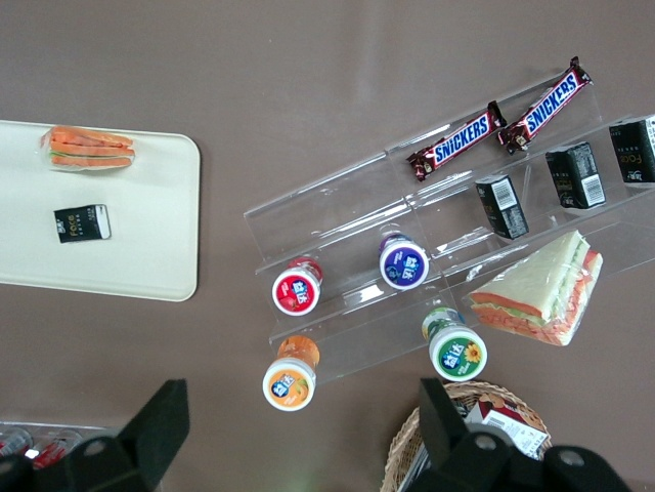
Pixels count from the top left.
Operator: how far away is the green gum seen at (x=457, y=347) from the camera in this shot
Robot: around 15.5 in
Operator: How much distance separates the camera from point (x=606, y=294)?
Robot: around 23.6 in
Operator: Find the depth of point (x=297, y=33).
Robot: around 22.4 in
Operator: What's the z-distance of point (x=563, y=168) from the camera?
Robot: around 18.0 in
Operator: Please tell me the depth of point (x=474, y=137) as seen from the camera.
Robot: around 21.0 in
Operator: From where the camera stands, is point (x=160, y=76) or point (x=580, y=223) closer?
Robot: point (x=580, y=223)
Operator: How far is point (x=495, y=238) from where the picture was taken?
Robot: around 20.4 in
